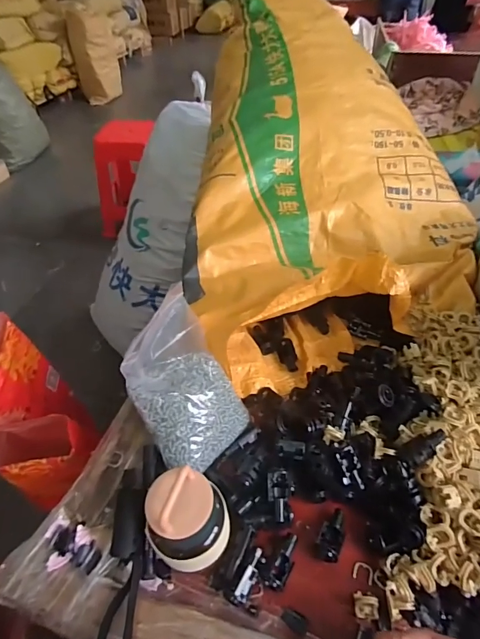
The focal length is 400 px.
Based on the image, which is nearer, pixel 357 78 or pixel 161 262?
pixel 357 78

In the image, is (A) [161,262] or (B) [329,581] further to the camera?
(A) [161,262]

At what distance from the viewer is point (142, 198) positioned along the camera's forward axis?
1124 millimetres

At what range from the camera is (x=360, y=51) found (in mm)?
761

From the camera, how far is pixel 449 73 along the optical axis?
54.66 inches

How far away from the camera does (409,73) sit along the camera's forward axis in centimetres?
144.4

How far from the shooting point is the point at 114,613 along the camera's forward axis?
1.199ft

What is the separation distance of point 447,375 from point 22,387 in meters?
0.697

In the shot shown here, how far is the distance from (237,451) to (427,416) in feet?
0.760

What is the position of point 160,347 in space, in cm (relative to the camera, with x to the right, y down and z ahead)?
(-10.2, 3.6, 50.4)

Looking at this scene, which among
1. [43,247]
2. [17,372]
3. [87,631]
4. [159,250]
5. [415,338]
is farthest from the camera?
[43,247]

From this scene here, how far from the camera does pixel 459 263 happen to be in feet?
1.955

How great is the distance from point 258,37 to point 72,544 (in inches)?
35.53

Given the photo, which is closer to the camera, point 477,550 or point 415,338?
point 477,550

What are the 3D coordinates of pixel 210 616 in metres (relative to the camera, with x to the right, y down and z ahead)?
(-0.028, 0.279, 0.371)

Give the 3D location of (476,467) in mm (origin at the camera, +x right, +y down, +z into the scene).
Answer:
(259, 163, 434)

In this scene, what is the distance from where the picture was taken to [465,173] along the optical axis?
38.36 inches

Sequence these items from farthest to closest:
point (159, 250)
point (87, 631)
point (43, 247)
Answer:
point (43, 247) → point (159, 250) → point (87, 631)

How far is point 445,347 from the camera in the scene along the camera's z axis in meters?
0.527

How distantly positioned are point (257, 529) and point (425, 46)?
1.928 meters

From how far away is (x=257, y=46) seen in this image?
0.786 metres

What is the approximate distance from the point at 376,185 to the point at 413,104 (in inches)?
23.63

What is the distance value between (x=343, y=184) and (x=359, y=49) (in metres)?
0.313
